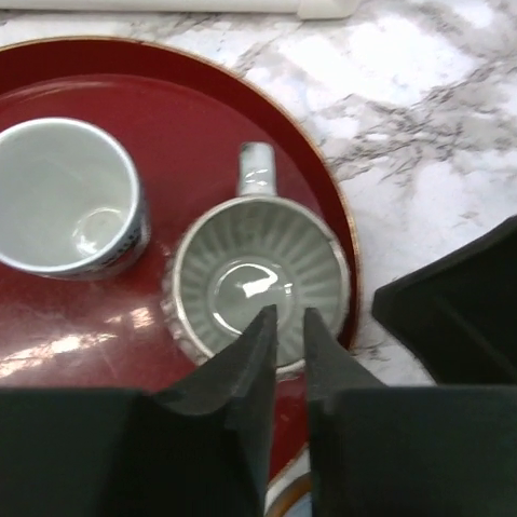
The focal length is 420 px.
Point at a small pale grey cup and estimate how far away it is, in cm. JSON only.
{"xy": [259, 252], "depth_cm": 26.0}
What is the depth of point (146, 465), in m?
0.042
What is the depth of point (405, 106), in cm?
32.9
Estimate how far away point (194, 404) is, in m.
0.068
